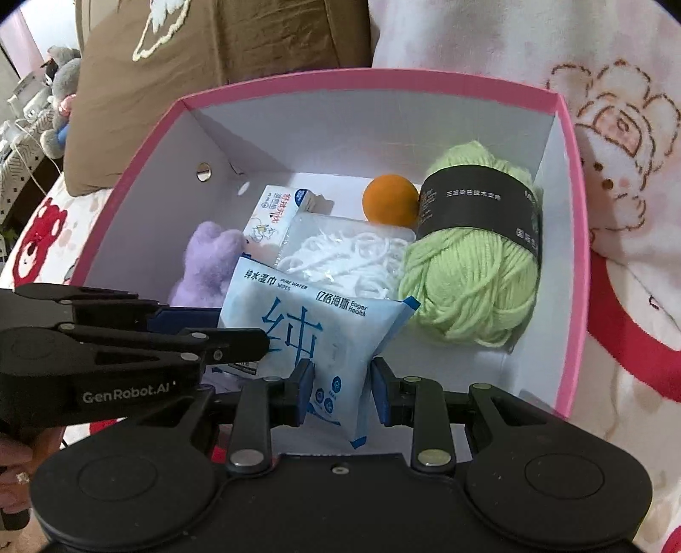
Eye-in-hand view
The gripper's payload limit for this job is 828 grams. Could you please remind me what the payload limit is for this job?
The payload limit for this job is 828 grams.
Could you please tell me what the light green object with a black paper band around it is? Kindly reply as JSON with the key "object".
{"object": "ball of yarn"}
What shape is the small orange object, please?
Round, like a ball.
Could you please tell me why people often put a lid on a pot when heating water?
A lid keeps the heat in, so the water boils faster and uses less energy.
Is distance camera to pixel <258, 151> smaller than 10cm? True or false?
False.
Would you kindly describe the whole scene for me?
A black gripper is holding a packet over an open box with a pink rim that contains several small items, including yarn and something purple and fluffy. The box sits on patterned fabric, with a brown cushion behind it and some soft toys in the background.
Quick one: pixel <359, 270> nearer the lens than the pack at <315, 336>? True or false?
False.
